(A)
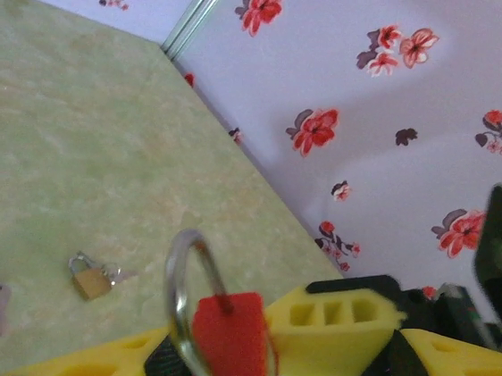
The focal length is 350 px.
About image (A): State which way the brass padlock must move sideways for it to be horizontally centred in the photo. right
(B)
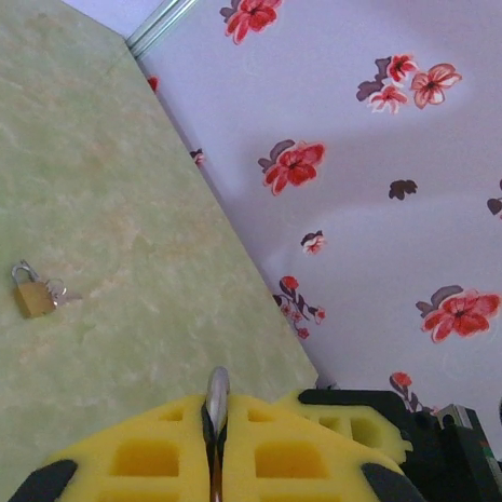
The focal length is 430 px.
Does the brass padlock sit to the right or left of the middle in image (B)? left
